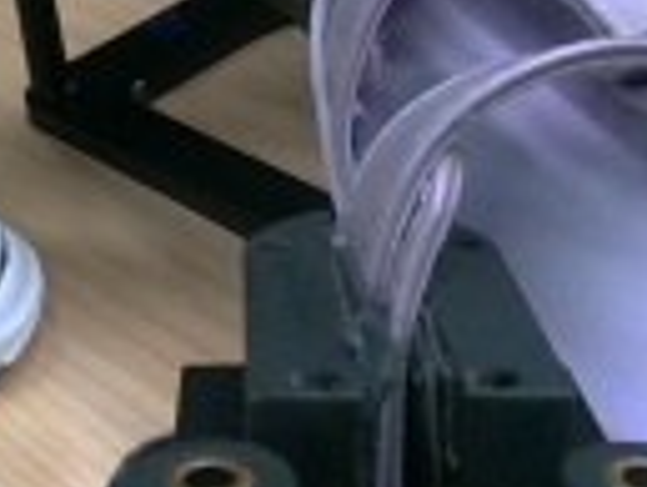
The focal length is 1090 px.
- the desk at [37, 469] to pixel [564, 404] straight line: 27 centimeters
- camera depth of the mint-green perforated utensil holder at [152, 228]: mint-green perforated utensil holder not visible
